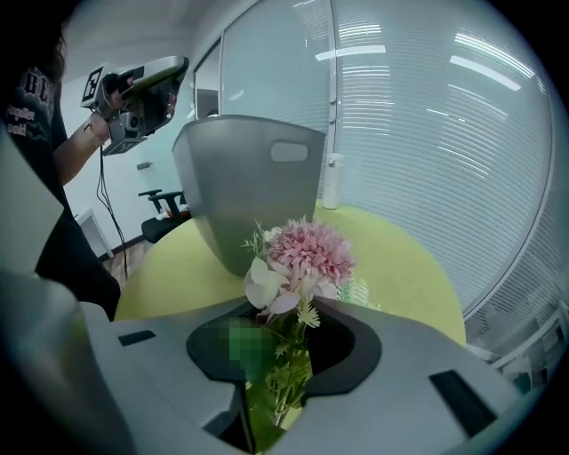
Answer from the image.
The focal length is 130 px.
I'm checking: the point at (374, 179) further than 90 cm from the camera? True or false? false
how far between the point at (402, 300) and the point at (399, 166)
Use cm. It comes to 54.7 cm.
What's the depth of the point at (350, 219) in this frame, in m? 0.472 m from the camera.
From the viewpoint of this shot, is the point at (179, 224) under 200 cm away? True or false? true
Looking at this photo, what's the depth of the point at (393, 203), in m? It's roughly 0.504 m from the lens.
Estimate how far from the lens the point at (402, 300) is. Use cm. The depth is 17.1 cm.
